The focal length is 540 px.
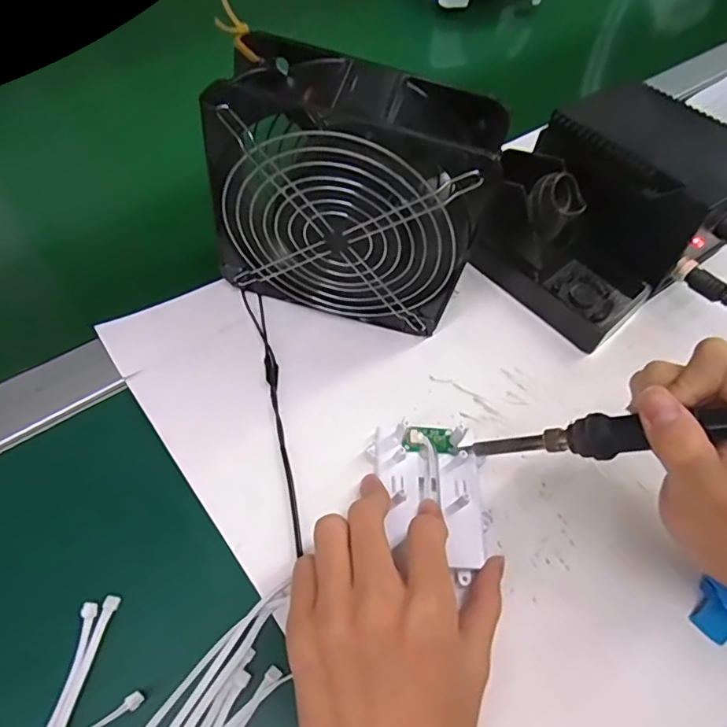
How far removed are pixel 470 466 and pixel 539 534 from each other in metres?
0.054

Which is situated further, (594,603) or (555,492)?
(555,492)

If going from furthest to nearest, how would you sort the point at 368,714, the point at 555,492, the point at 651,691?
the point at 555,492 → the point at 651,691 → the point at 368,714

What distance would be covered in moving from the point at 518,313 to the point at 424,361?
3.41 inches

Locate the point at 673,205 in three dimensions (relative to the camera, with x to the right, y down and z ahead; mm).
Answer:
(209, -106, 364)

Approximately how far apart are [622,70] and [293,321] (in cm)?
178.7

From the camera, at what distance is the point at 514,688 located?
27.1 centimetres

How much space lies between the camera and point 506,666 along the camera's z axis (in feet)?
0.904

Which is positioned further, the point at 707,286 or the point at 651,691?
the point at 707,286

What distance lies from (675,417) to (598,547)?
11.2 centimetres

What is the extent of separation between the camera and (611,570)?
0.305 m

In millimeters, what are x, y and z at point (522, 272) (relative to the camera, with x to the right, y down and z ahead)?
(114, -65, 388)

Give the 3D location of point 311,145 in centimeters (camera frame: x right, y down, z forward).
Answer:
(-2.5, -10.8, 26.6)

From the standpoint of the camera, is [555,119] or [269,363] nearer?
[269,363]

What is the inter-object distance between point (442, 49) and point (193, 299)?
0.505m

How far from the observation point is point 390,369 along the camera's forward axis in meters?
0.362

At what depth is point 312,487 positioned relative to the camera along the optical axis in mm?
309

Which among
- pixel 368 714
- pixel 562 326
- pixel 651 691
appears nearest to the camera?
pixel 368 714

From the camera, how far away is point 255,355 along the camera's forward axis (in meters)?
0.347

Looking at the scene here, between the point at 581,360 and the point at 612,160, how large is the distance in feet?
0.470

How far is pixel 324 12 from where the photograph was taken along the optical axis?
27.12 inches

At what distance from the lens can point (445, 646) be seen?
221 mm

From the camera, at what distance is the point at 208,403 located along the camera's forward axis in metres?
0.327
